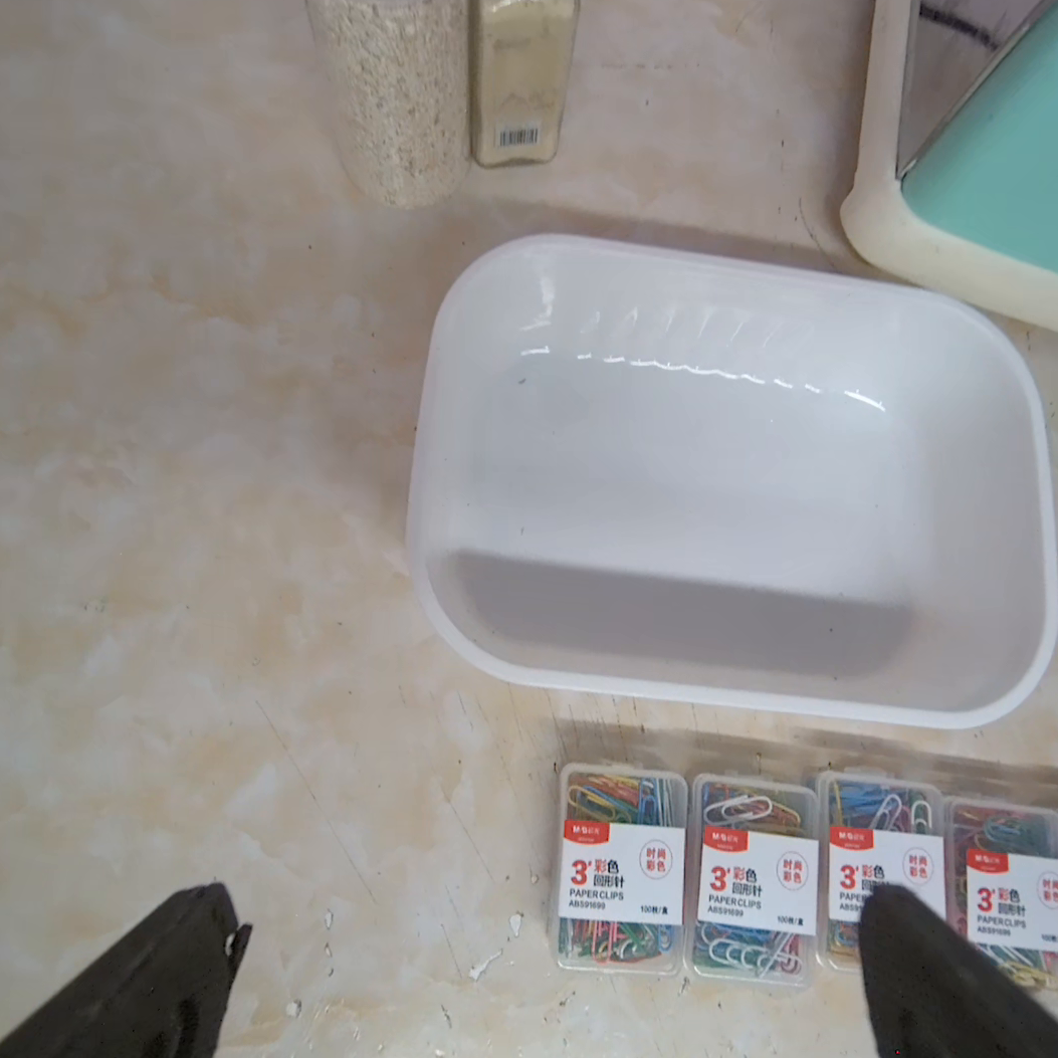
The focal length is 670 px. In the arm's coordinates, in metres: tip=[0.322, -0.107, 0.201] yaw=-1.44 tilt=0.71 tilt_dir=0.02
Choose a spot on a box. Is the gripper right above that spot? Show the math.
Box: pixel (707, 696)
Spot straight below the gripper: (487, 795)
Offset right in the picture ≈ 0.084 m
Offset up in the picture ≈ 0.036 m
Picture right, in the arm's axes = (cos(yaw), sin(yaw)) = (cos(-1.44), sin(-1.44)) = (0.130, -0.991)
Picture up, in the arm's axes = (-sin(yaw), cos(yaw)) = (0.991, 0.130)
Move = offset right * picture right + offset up * picture up = 0.084 * (0.130, -0.991) + 0.036 * (0.991, 0.130) = (0.047, -0.079) m
Goal = tip + move = (0.322, -0.107) + (0.047, -0.079) = (0.369, -0.186) m
Length of the move = sqrt(0.047^2 + (-0.079)^2) = 0.092 m
Lined up (within 0.02 m)? 0.092 >= 0.02, so no
